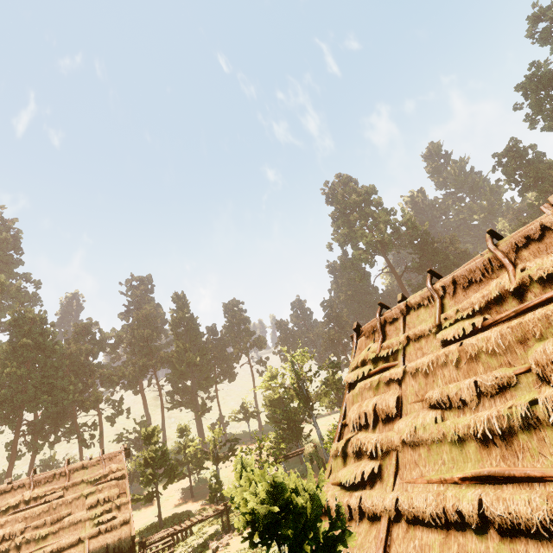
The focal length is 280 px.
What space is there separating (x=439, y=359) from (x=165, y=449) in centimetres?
3248

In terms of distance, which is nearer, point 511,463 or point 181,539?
point 511,463

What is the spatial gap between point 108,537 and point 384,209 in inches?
2439

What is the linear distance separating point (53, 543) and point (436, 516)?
19.7 metres

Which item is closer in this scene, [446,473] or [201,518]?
[446,473]

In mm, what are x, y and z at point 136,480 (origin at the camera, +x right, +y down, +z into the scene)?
(-19360, 28177, 38125)

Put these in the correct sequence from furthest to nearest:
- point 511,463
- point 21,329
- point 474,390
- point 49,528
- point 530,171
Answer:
point 530,171, point 21,329, point 49,528, point 474,390, point 511,463

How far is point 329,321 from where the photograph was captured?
62625 millimetres

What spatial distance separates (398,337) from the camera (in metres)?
7.61

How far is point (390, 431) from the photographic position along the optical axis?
585 cm

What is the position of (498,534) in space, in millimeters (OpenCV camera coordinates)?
(2736, 3172, 3400)

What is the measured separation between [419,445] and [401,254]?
80.0 metres

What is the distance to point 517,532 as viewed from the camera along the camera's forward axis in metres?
3.28

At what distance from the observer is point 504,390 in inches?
175

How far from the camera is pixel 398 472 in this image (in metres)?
5.15

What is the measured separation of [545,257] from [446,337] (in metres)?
2.31

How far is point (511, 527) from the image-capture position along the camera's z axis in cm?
335

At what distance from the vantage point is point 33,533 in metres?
14.3

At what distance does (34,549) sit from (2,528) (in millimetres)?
2498

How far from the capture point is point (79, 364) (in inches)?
1859

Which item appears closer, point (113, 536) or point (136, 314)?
point (113, 536)

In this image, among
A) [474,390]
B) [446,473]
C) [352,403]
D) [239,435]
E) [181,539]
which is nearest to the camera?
[446,473]

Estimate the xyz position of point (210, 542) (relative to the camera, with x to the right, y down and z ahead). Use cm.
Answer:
(-452, 1815, 1889)
